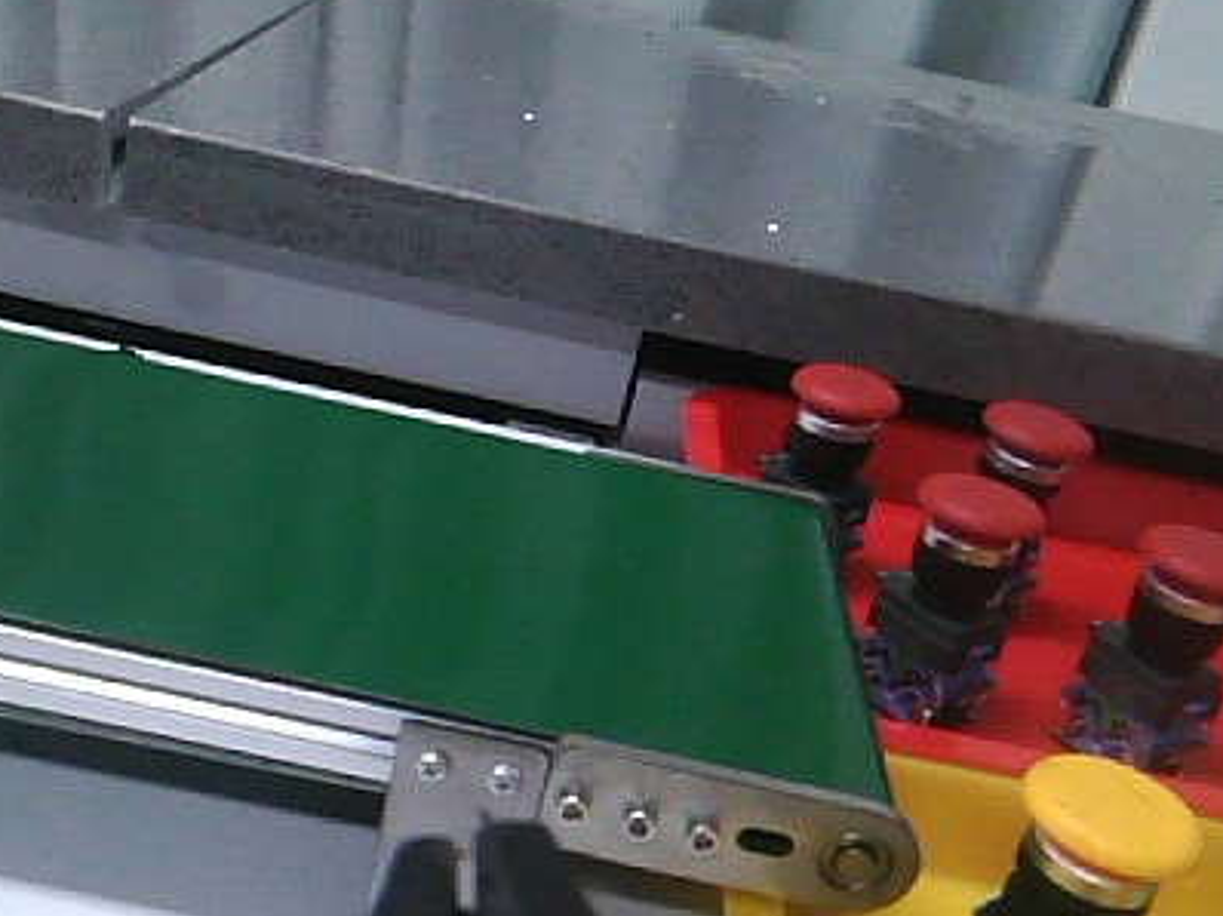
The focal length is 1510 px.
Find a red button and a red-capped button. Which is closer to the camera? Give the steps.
Red button: pixel (1034, 431), depth ≈ 51.9 cm
Red-capped button: pixel (1203, 564), depth ≈ 45.0 cm
Comparison: 45.0 < 51.9
Closer to the camera: red-capped button
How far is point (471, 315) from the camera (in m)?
0.629
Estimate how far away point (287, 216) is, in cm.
60.6
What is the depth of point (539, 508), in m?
0.422
